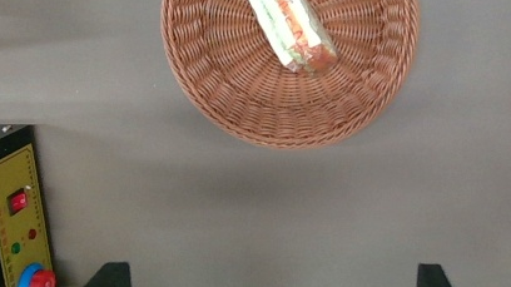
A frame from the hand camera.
### distance from fingertips to the sandwich in cm? Reply in plain English.
The separation between the fingertips and the sandwich measures 34.4 cm.

